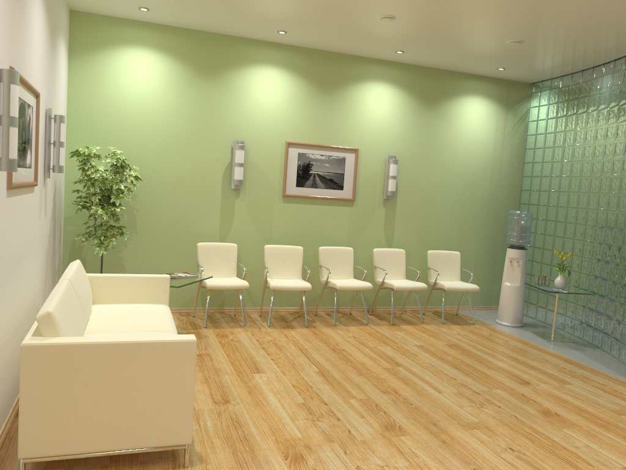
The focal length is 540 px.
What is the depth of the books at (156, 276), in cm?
535.8
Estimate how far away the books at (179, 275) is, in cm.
560.4
